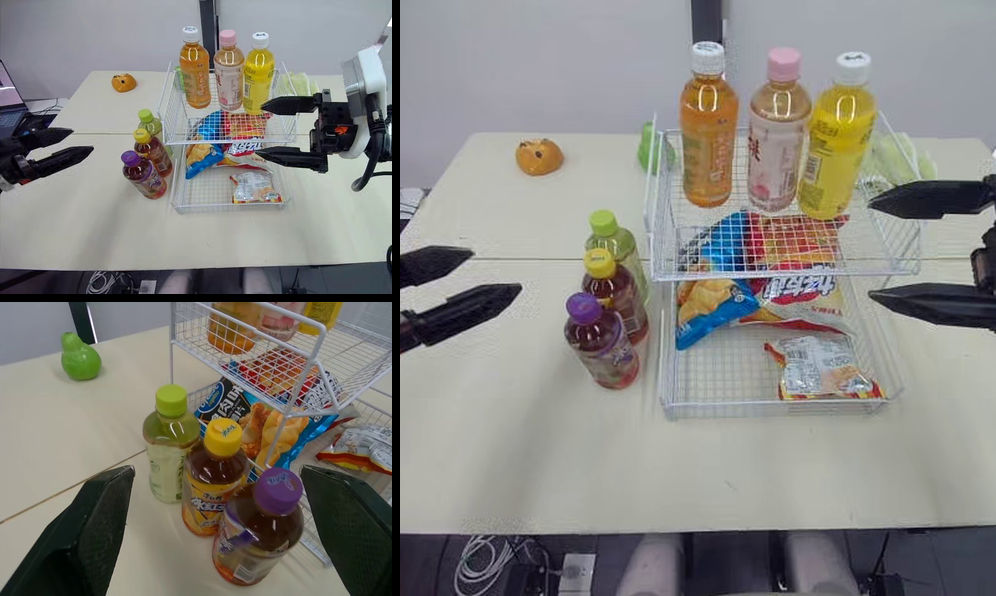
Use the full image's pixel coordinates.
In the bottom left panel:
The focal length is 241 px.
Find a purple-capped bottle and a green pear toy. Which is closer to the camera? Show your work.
Purple-capped bottle: at (260, 529), depth ≈ 17.4 cm
Green pear toy: at (80, 356), depth ≈ 46.8 cm
Depths: 17.4 < 46.8
Answer: purple-capped bottle
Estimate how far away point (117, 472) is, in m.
0.086
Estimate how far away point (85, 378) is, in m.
0.492
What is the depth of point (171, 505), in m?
0.315
